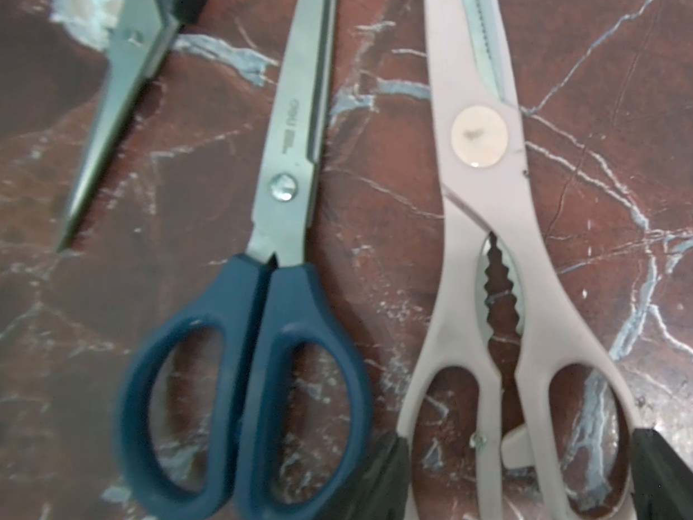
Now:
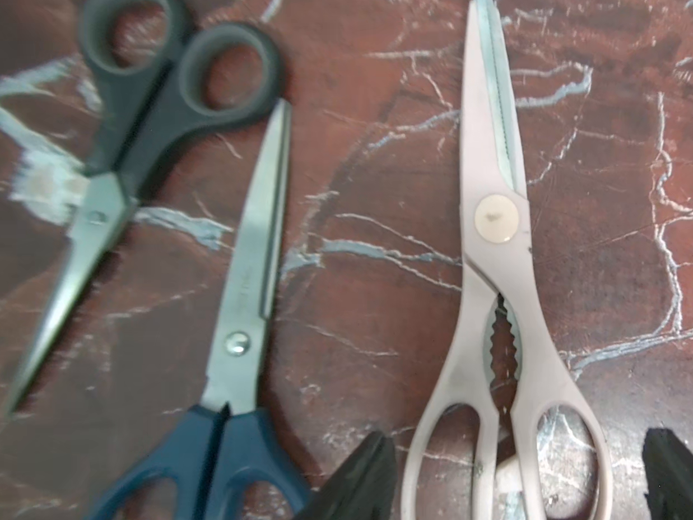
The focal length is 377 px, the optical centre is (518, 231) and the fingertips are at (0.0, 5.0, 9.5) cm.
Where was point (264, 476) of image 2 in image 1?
[314, 338]
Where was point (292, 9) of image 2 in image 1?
out of view
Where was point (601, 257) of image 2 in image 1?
out of view
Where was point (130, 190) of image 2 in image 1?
[166, 5]
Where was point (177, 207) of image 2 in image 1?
[218, 35]
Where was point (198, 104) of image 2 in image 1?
out of view
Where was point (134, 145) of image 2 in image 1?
out of view
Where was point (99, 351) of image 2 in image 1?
[144, 192]
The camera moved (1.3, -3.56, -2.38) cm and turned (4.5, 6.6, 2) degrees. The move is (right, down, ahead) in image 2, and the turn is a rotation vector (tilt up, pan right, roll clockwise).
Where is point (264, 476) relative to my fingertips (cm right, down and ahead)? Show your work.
Same point in image 1: (314, 338)
Lens distortion: small, but non-square pixels can throw off triangulation
Depth by eye ≈ 12.0 cm
Right of the camera ≈ -8.1 cm
Down from the camera ≈ 7.3 cm
From the fingertips = (right, down, depth) − fingertips = (-8.1, 7.3, 12.0) − (0.0, 5.0, 9.5) = (-8.1, 2.3, 2.5) cm
Between the fingers? no
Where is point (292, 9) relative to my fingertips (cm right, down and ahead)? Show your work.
Same point in image 1: out of view, so can't triangulate
Depth by eye ≈ 14.0 cm
Right of the camera ≈ -8.4 cm
Down from the camera ≈ -7.7 cm
From the fingertips = (right, down, depth) − fingertips = (-8.4, -7.7, 14.0) − (0.0, 5.0, 9.5) = (-8.4, -12.7, 4.5) cm
Between the fingers? no
